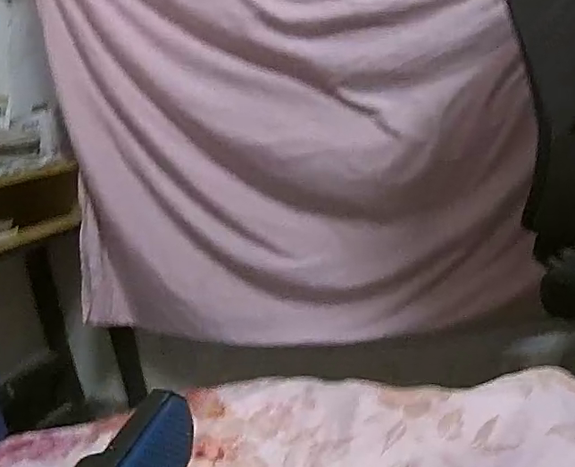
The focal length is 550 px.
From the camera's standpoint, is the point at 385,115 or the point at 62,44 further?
the point at 62,44

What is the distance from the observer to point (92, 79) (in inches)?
49.36

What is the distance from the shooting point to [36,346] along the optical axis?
156.2cm

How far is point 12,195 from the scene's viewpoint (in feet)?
4.195

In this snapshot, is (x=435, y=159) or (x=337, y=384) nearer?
(x=337, y=384)

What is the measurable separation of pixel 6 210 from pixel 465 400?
1259 mm

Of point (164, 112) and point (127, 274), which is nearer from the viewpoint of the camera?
point (164, 112)

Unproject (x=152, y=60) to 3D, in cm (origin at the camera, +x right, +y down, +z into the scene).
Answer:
(-32.1, -38.6, 118.6)

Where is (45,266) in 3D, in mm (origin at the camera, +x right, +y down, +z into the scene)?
(-746, 94, 1556)

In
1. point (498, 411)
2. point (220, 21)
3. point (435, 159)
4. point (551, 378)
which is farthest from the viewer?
point (220, 21)

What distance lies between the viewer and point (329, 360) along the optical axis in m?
1.239

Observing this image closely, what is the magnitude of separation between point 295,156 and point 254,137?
3.98 inches

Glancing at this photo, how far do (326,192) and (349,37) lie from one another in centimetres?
31.5

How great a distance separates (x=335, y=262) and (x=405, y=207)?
0.187 metres

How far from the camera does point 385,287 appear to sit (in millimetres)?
1104

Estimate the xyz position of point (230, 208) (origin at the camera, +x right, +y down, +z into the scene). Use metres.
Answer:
(-0.123, -0.053, 1.183)

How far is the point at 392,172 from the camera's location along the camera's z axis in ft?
3.441

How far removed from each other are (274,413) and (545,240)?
1.952ft

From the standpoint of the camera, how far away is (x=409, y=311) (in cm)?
109.7

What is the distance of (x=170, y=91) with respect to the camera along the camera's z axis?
46.37 inches

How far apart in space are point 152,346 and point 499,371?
90.3cm

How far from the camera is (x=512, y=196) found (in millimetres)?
974

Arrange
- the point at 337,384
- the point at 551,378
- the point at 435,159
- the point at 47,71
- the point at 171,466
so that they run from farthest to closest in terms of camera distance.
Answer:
the point at 47,71, the point at 435,159, the point at 337,384, the point at 551,378, the point at 171,466
